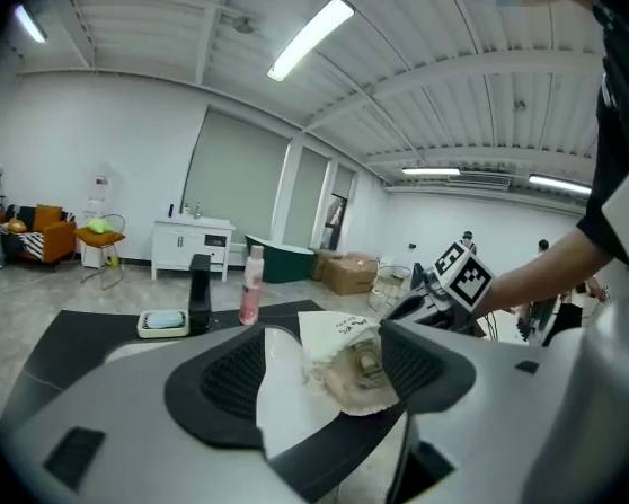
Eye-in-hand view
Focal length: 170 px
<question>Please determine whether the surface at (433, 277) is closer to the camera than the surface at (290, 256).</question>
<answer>Yes.</answer>
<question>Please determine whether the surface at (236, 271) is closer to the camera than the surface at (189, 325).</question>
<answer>No.</answer>
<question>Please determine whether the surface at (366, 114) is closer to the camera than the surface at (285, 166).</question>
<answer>Yes.</answer>
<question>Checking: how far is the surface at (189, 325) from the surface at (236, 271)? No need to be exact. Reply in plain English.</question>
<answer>Straight line: 260 cm.</answer>
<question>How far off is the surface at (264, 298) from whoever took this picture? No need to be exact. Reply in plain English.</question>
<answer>I'd estimate 210 cm.</answer>
